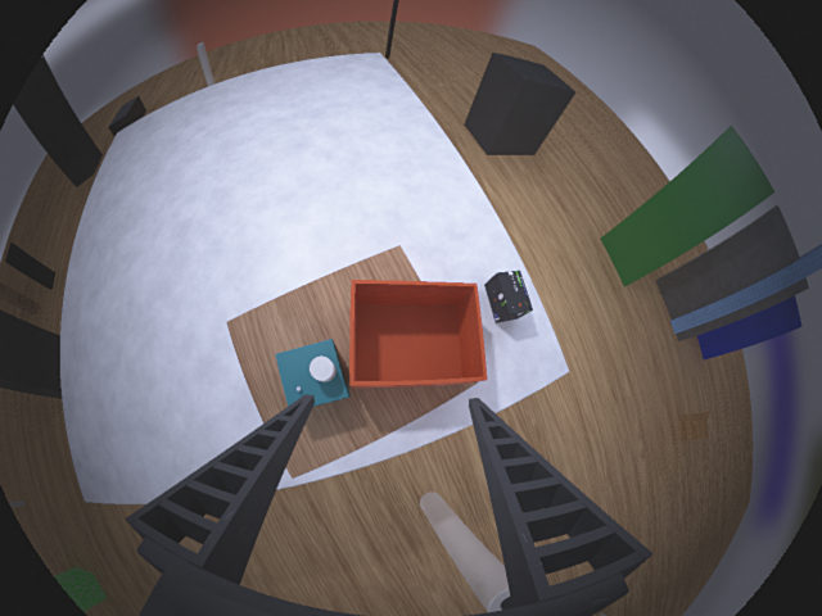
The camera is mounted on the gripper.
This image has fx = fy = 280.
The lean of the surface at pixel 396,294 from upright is 0°.
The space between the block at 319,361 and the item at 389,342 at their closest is 0.7 centimetres.
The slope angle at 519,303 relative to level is 0°.
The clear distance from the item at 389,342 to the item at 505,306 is 6.1 centimetres.
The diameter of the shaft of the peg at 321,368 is 3.0 centimetres.
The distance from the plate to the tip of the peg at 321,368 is 2.8 centimetres.
